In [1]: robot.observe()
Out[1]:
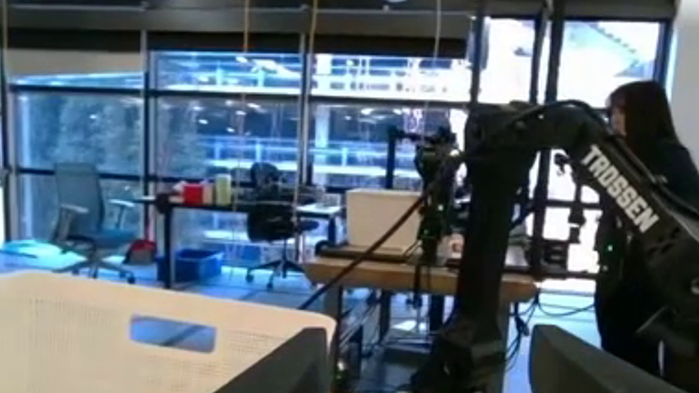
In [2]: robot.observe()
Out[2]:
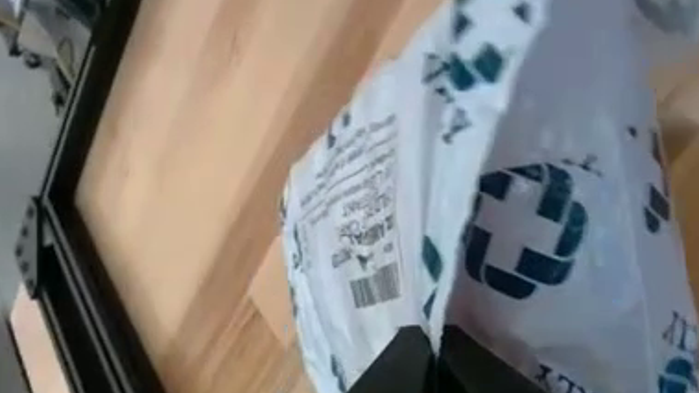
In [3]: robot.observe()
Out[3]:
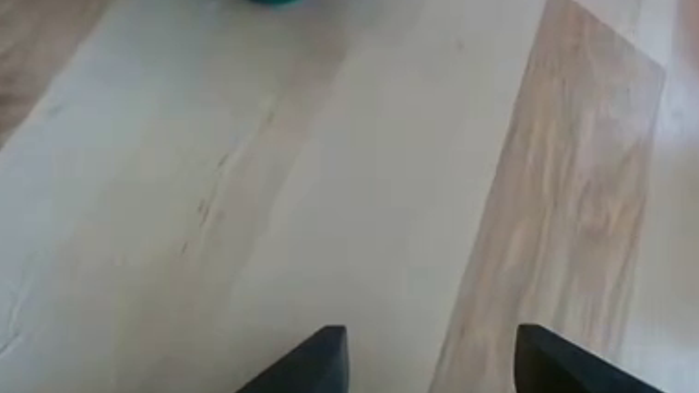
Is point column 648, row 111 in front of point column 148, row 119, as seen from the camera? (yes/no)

No.

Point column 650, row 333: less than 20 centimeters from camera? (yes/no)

Yes.

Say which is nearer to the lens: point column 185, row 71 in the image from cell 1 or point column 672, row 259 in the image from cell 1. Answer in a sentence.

Between point column 672, row 259 in the image from cell 1 and point column 185, row 71 in the image from cell 1, the nearer to the camera turns out to be point column 672, row 259 in the image from cell 1.

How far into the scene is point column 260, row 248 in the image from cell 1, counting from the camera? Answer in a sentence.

The estimated depth of point column 260, row 248 in the image from cell 1 from the camera is 421 centimeters.

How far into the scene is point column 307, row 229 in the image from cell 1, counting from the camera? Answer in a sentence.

Point column 307, row 229 in the image from cell 1 lies at roughly 391 centimeters from the camera.

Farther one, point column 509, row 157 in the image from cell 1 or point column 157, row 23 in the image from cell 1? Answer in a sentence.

Out of point column 509, row 157 in the image from cell 1 and point column 157, row 23 in the image from cell 1, the one further from the camera is point column 157, row 23 in the image from cell 1.

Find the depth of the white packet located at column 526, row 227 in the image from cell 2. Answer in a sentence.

Along the camera's viewing axis, the white packet located at column 526, row 227 in the image from cell 2 is 10 centimeters out.

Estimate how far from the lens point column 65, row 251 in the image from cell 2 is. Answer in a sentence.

Relative to the camera, point column 65, row 251 in the image from cell 2 sits at a depth of 47 centimeters.

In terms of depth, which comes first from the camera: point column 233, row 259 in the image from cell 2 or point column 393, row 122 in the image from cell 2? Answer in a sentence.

Of point column 233, row 259 in the image from cell 2 and point column 393, row 122 in the image from cell 2, nearest the camera position is point column 393, row 122 in the image from cell 2.

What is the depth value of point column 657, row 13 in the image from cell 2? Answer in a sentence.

Point column 657, row 13 in the image from cell 2 has a depth from the camera of 11 centimeters.

